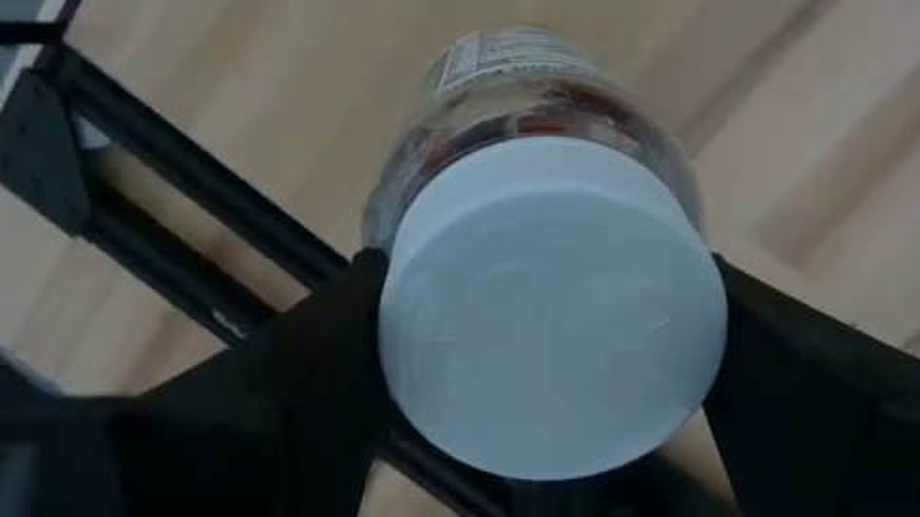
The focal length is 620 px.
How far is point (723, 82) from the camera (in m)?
0.267
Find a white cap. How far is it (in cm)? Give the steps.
Pixel: (555, 305)
Endpoints: (381, 307), (725, 307)
Apparent size = 725 - 381 = 344 px
True size: about 4.8 cm
Distance = focal length * true size / apparent size = 620 * 4.8 / 344 = 8.7 cm
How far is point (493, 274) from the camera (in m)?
0.081
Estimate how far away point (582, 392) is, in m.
0.087
